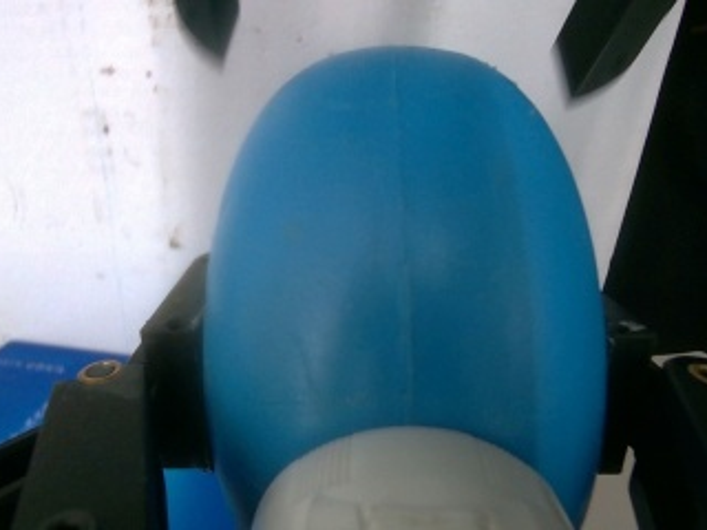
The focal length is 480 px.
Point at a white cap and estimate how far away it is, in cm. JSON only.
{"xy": [401, 478], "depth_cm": 5.5}
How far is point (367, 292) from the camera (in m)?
0.07
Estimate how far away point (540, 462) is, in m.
0.07
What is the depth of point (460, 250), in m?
0.07
